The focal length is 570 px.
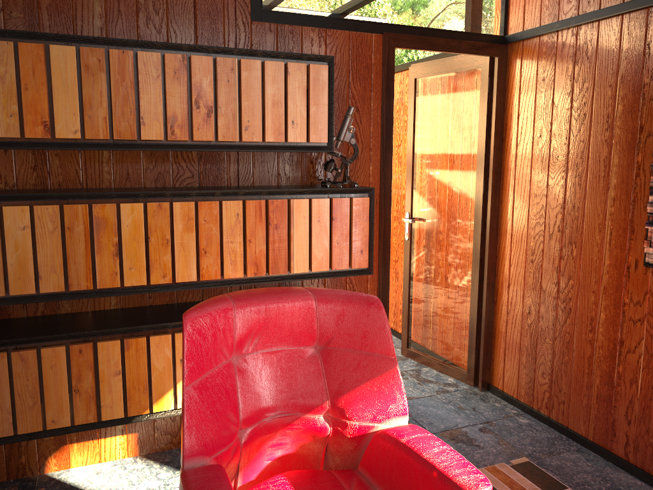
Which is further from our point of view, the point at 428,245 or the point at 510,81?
the point at 428,245

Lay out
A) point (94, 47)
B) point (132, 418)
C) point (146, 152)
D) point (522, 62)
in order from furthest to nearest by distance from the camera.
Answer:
point (522, 62)
point (146, 152)
point (132, 418)
point (94, 47)

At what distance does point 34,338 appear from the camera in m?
2.03

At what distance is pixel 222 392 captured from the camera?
1.44 metres

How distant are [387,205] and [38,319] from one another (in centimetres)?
165

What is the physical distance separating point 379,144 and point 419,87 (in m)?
0.93

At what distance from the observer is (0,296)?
198 centimetres

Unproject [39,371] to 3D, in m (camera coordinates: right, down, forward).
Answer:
(-1.05, 0.46, 2.06)

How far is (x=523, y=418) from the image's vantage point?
2.93 meters

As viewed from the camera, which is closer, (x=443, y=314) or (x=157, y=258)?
(x=157, y=258)

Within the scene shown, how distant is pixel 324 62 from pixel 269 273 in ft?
2.93

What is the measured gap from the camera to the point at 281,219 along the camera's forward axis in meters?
2.31

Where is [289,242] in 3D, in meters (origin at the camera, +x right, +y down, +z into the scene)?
(-0.16, -0.01, 2.37)

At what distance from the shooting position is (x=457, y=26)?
9.49 ft

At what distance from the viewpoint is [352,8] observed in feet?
8.73

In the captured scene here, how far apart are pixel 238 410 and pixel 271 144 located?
1.16 metres

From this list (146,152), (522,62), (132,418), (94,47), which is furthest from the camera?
(522,62)

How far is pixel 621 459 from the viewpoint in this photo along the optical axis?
97.3 inches

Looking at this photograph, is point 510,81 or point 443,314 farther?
point 443,314

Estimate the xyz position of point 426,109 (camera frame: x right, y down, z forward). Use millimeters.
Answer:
(617, -837, 3494)

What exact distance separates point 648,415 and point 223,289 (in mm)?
1893

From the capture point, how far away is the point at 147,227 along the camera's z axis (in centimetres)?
214

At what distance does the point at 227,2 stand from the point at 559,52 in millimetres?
1555
